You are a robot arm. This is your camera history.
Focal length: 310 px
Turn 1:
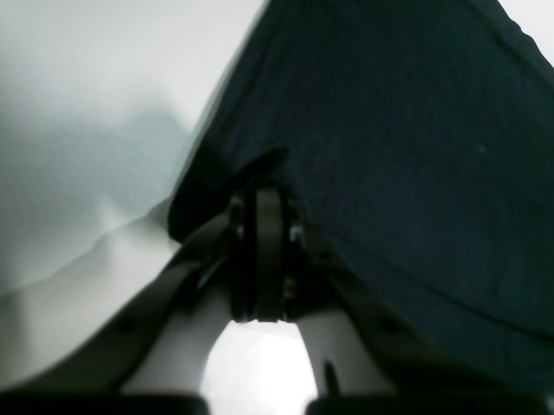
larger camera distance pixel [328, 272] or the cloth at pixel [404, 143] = The cloth at pixel [404, 143]
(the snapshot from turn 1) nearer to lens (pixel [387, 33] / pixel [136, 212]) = Pixel [136, 212]
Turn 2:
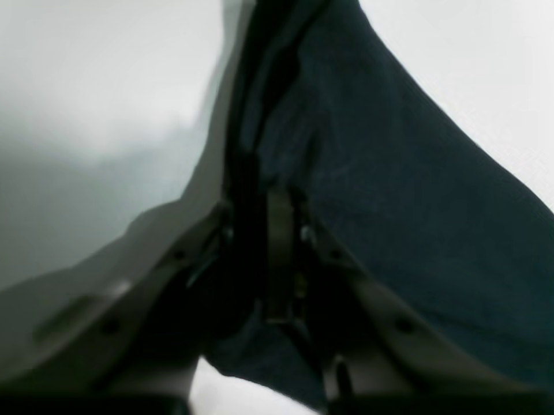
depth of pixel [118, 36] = 12.2 cm
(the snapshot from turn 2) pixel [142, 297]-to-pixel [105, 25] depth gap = 5.2 cm
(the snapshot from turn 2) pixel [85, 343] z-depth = 5.5 cm
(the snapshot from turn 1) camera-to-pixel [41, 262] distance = 12.9 cm
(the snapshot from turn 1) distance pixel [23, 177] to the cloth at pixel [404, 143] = 23.2 cm
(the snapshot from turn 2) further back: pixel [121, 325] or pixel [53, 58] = Pixel [53, 58]
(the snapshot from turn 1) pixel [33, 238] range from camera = 12.9 cm
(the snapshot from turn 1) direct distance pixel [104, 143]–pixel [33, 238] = 5.2 cm
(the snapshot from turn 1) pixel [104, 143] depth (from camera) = 14.4 cm
